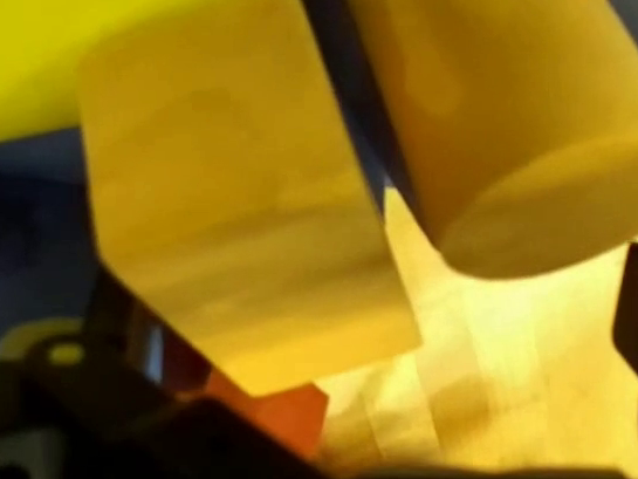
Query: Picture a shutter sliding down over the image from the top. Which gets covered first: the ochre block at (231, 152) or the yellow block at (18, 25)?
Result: the yellow block
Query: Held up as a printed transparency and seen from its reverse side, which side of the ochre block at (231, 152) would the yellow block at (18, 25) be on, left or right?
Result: right
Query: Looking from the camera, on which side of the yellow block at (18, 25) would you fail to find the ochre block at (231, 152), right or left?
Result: left
